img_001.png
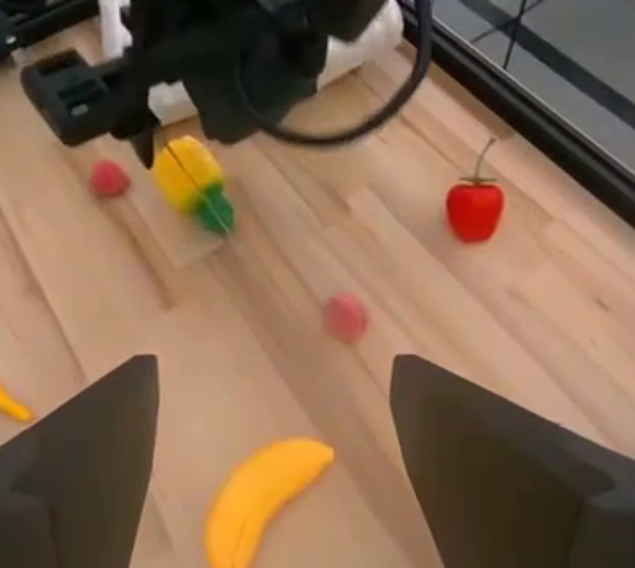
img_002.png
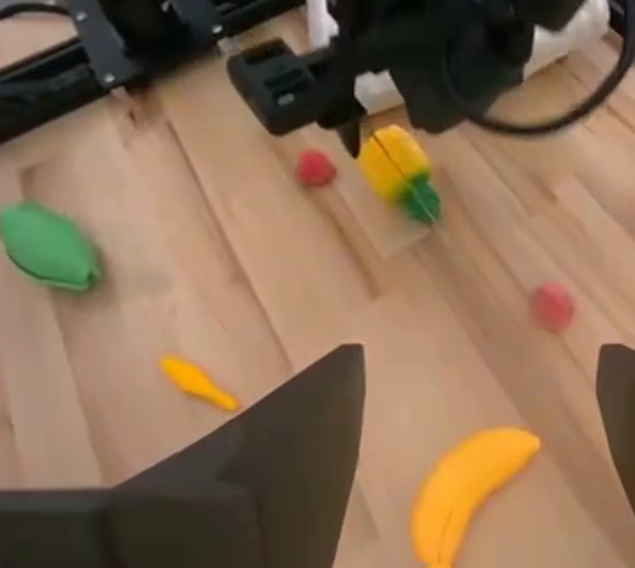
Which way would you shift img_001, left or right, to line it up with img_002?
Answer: right
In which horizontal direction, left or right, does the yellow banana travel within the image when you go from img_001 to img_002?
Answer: right
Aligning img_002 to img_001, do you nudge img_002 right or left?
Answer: left
